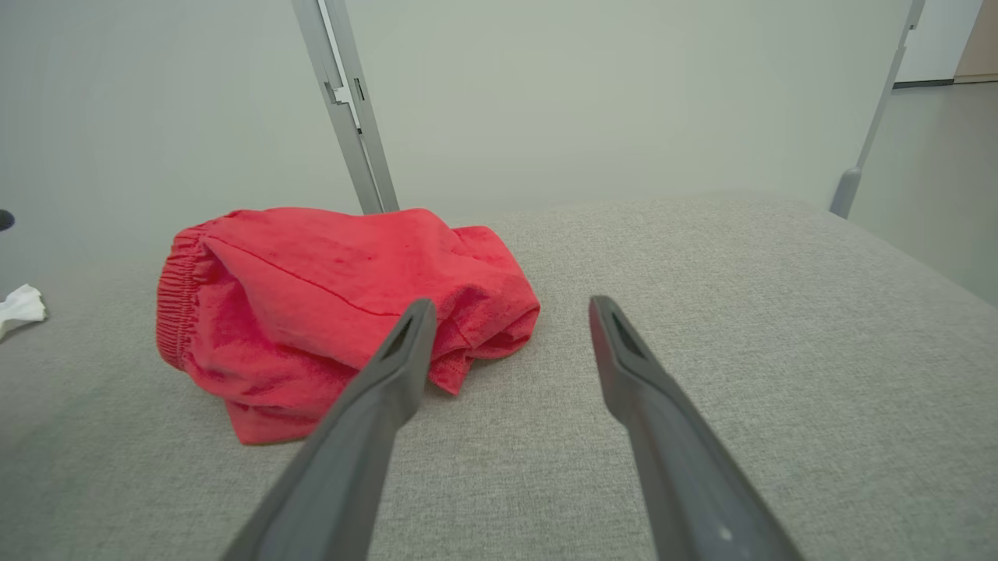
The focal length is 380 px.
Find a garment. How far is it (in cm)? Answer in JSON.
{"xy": [327, 288], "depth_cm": 20.4}
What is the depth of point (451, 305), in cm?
20.1
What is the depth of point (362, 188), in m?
0.747
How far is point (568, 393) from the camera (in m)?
0.217
